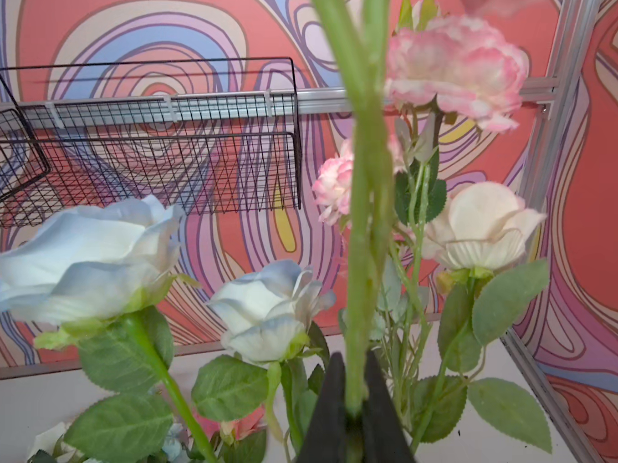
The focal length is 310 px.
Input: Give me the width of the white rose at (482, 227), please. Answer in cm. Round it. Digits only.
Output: 5
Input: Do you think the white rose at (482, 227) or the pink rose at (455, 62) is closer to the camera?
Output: pink rose
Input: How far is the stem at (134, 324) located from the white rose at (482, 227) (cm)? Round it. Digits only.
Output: 20
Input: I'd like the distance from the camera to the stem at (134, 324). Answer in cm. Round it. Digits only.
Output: 16
